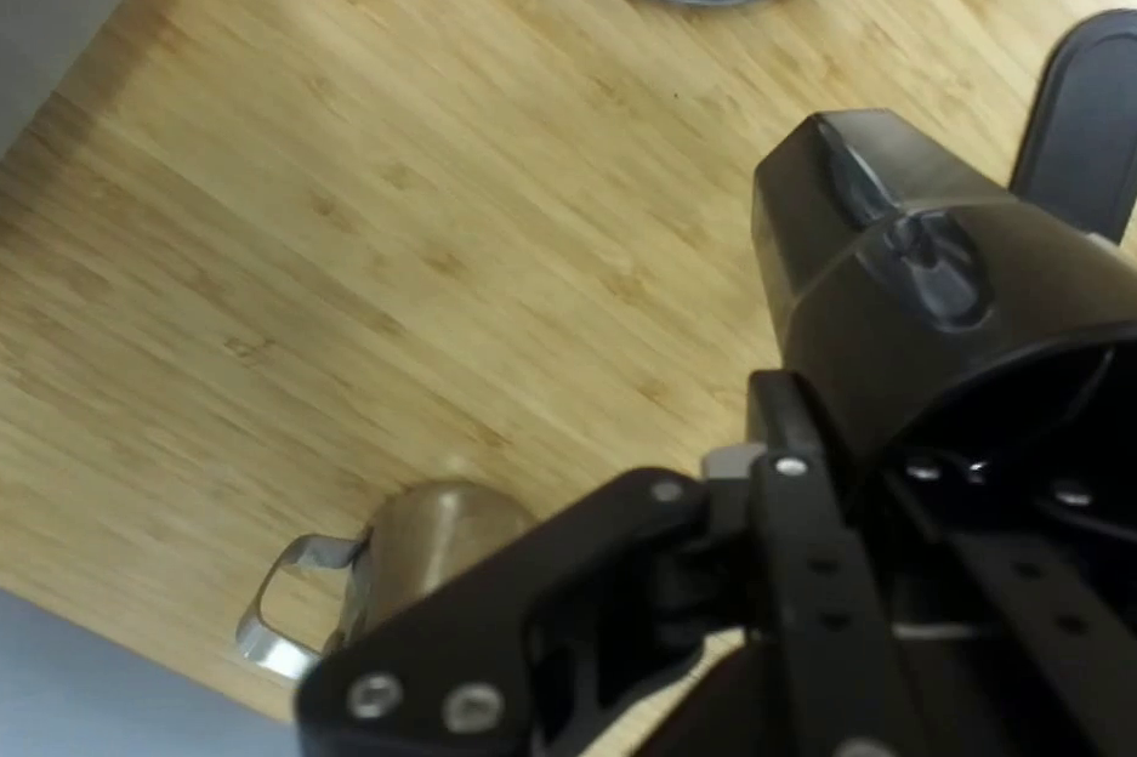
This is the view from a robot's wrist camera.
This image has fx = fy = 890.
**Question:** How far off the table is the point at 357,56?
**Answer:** Its height is 0.000 meters.

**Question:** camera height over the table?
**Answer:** The camera is at 0.301 meters.

